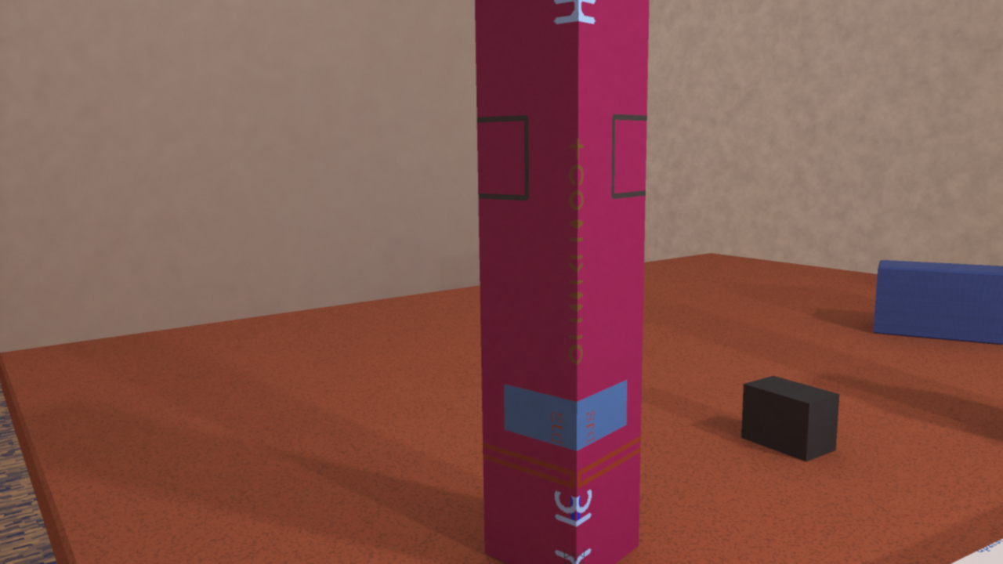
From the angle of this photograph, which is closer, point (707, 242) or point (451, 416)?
point (451, 416)

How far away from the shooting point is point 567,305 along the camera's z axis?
24.2cm

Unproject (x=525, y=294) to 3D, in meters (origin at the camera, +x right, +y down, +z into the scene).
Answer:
(0.008, 0.004, 0.253)

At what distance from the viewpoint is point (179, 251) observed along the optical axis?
3057mm

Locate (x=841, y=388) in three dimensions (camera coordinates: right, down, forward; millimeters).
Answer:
(207, 65, 471)

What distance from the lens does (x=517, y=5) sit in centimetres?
23.9

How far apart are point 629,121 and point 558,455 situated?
0.11 metres

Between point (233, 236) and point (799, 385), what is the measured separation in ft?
10.09

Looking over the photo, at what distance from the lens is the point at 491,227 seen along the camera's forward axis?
259 mm

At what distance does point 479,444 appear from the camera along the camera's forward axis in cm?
38.9

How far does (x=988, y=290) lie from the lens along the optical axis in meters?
0.56

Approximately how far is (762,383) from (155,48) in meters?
3.05

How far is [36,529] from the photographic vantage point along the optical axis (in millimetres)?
1652

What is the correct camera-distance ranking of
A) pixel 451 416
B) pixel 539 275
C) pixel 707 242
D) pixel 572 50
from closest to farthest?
pixel 572 50 → pixel 539 275 → pixel 451 416 → pixel 707 242

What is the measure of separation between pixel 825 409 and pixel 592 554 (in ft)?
0.54

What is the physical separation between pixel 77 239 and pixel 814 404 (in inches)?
118.26

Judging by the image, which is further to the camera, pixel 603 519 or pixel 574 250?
pixel 603 519

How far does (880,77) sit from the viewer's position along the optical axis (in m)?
2.99

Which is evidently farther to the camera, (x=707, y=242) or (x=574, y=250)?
(x=707, y=242)

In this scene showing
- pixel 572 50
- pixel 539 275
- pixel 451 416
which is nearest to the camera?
pixel 572 50

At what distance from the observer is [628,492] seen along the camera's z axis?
0.28 meters

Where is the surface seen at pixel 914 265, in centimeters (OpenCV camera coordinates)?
(31.8, -1.2, 59.5)

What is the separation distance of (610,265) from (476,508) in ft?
0.42
